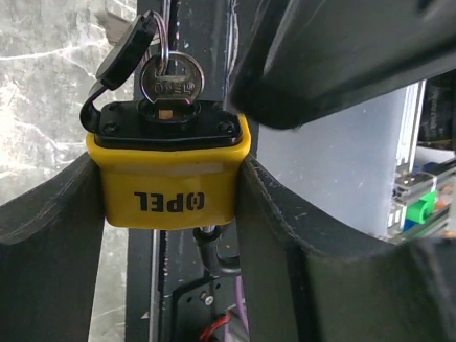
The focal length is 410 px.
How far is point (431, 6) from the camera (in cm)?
6.3
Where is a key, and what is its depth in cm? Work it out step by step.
Location: (184, 85)
Edges: (141, 76), (203, 78)
Apparent span = √((203 − 141)² + (78 − 76)²) = 62 px
Real span ≈ 1.8 cm
Distance from the camera = focal length × real span / apparent span = 410 × 1.8 / 62 = 11.9 cm
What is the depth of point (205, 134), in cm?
12.0
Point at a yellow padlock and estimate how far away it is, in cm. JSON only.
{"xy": [156, 189], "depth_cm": 12.5}
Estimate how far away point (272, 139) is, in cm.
46.4
